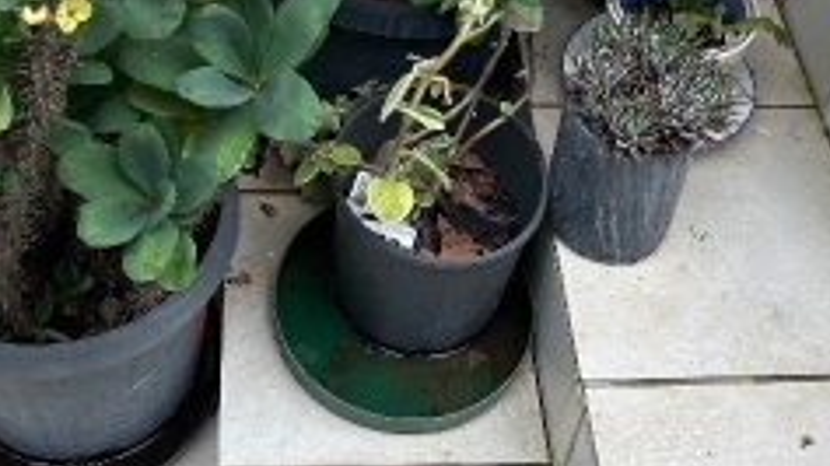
[request] Need depth of the green plastic saucer at (379, 366) from the camera. No need to be exact. Tell me briefly.
[reply] 1.9 meters.
[request] Need depth of the dark grey plant pot at (89, 369) from the camera. No need to be exact. Tell me briefly.
[reply] 1.7 meters.
[request] Need depth of the spot at pixel (814, 310) from the camera. No need to be exact. Tell me briefly.
[reply] 1.9 meters.
[request] Need depth of the spot at pixel (607, 233) from the camera. No need to be exact. Tell me briefly.
[reply] 1.9 meters.
[request] Need depth of the spot at pixel (499, 348) from the camera. No need to be exact. Tell me briefly.
[reply] 1.9 meters.
[request] Need depth of the spot at pixel (786, 254) from the camera. No need to be exact. Tell me briefly.
[reply] 1.9 meters.
[request] Roughly how far is the dark grey plant pot at (89, 369) from the green plastic saucer at (379, 366) in the actual scene? No need to be exact. Tell me briefly.
[reply] ~0.3 meters
[request] Give an estimate of the distance between the spot at pixel (607, 233) and the spot at pixel (786, 254). No need to be exact. Tell me briefly.
[reply] Just about 0.2 meters.
